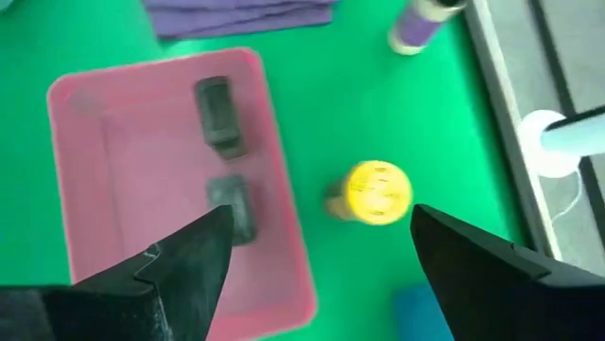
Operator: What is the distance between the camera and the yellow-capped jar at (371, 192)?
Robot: 24.0 centimeters
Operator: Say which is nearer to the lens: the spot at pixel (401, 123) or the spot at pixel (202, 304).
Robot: The spot at pixel (202, 304)
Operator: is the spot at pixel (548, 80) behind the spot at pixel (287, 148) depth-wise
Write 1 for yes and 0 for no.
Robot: 1
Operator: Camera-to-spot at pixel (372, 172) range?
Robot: 24.2 centimeters
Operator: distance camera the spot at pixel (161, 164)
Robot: 32.9 centimeters
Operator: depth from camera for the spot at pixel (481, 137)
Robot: 37.5 centimeters
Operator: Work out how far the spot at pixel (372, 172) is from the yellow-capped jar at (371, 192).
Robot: 1.6 centimeters
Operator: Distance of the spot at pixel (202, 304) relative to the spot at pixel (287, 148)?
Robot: 27.7 centimeters
